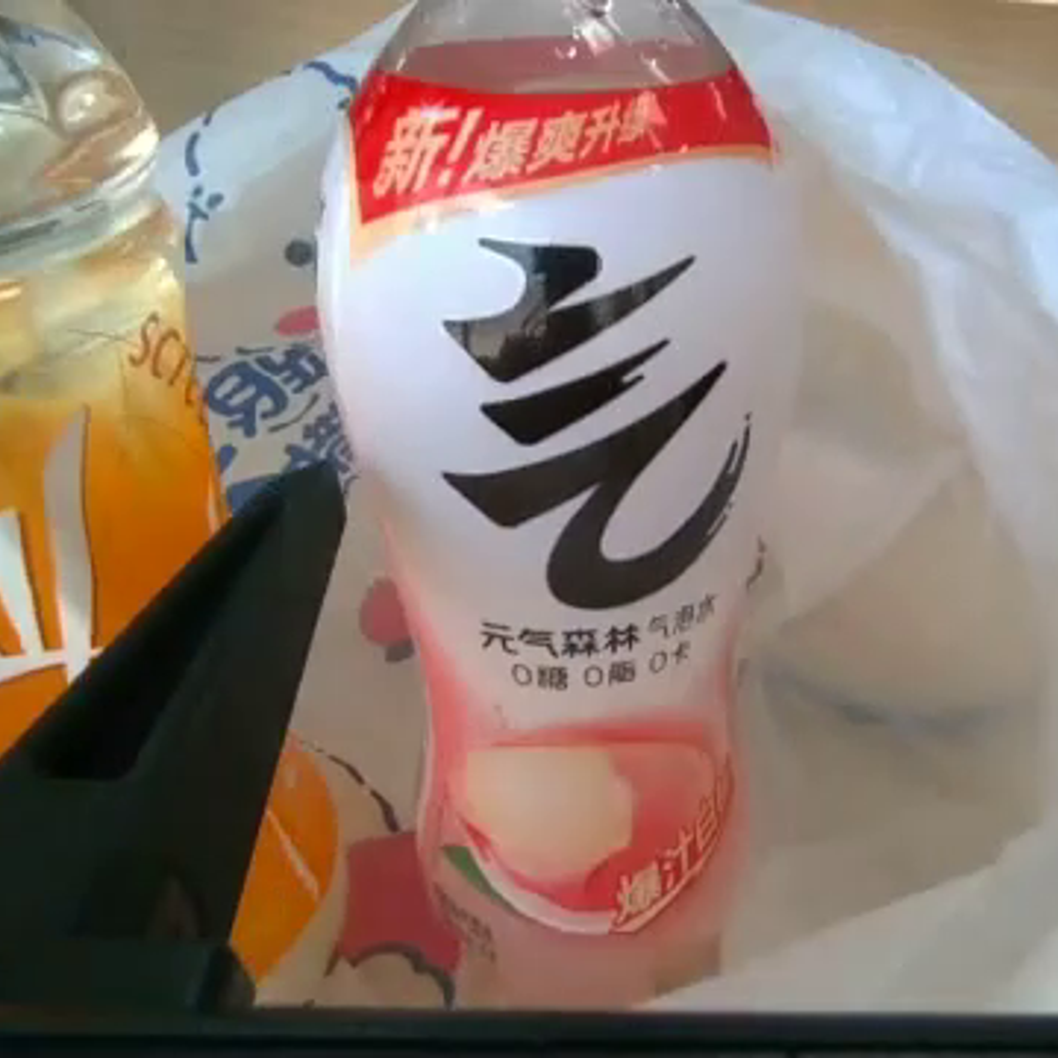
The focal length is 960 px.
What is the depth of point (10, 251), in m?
0.10
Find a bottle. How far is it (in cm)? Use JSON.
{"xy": [559, 283], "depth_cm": 10.5}
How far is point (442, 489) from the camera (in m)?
0.12
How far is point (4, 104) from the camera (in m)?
0.09
